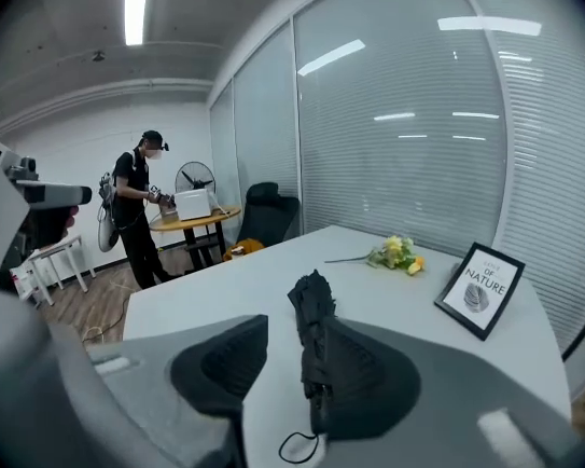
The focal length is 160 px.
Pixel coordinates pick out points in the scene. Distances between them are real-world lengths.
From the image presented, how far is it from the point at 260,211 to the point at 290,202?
27.2 centimetres

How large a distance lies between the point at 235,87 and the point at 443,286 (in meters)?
2.508

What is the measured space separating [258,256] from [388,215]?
2.108 ft

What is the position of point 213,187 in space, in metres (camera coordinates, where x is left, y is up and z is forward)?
(1.286, 0.765, 2.472)

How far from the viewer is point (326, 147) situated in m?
0.896

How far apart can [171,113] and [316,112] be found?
2891 millimetres

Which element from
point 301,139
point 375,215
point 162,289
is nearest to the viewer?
point 162,289

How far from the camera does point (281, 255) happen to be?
0.645 metres

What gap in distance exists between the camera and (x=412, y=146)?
1.814 ft

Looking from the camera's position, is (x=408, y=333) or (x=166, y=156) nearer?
(x=408, y=333)

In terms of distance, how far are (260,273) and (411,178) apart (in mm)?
735

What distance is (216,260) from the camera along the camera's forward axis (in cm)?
242.5

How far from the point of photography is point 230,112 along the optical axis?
1730 mm

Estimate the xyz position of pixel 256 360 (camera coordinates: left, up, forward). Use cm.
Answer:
(2.3, -8.0, 8.6)

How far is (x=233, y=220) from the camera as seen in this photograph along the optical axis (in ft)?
7.668

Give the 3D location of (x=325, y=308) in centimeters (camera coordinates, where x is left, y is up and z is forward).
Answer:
(-6.2, -14.0, 28.4)

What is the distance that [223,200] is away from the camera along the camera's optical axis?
2.578 meters

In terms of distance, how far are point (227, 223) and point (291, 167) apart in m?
1.774

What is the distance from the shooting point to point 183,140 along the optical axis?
2328 mm

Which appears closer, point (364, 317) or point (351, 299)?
point (364, 317)

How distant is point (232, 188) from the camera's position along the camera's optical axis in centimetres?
216.0

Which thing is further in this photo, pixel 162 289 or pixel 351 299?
pixel 162 289

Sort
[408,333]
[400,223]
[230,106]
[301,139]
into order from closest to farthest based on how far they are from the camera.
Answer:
[408,333]
[400,223]
[301,139]
[230,106]
